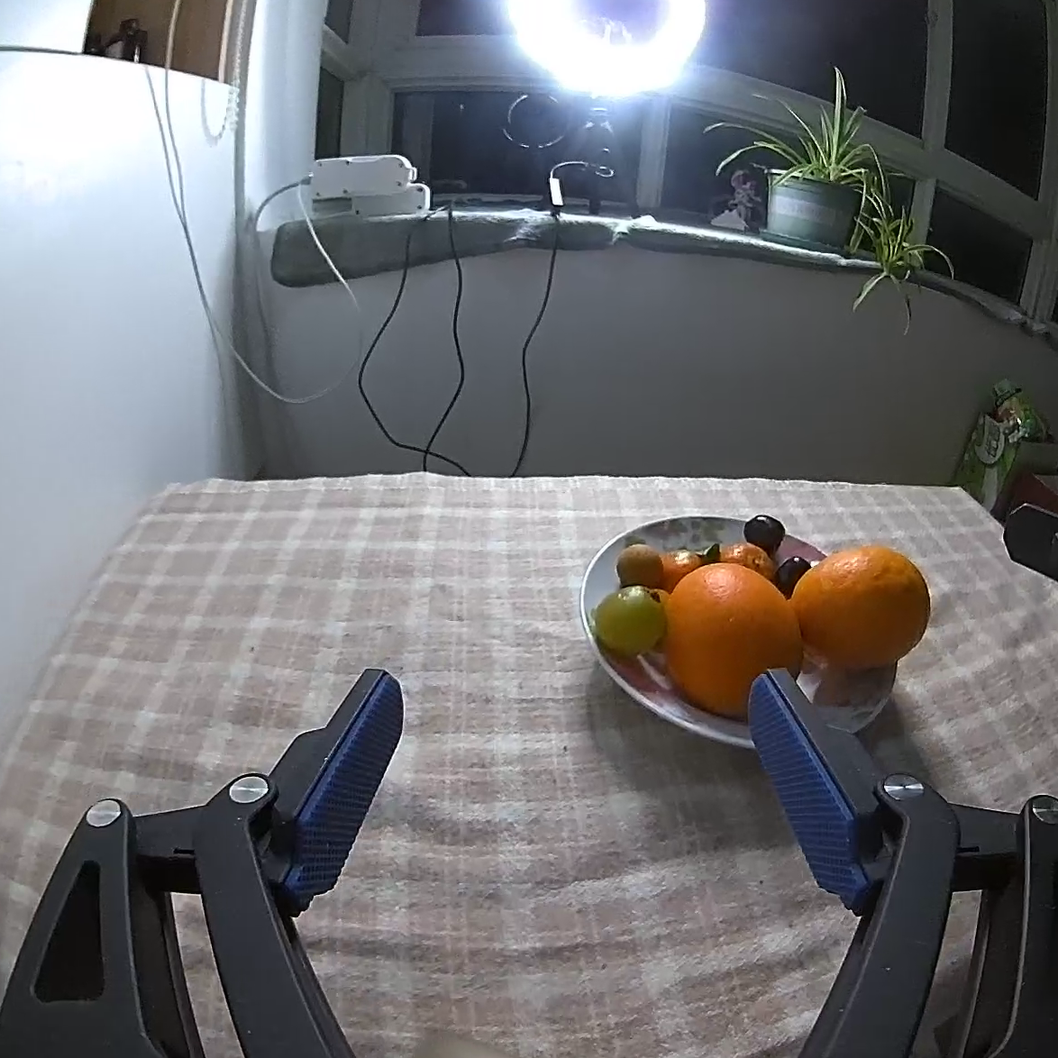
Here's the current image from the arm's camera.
To grasp the green fruit at <629, 623>, the gripper must open about 3.5 centimetres.
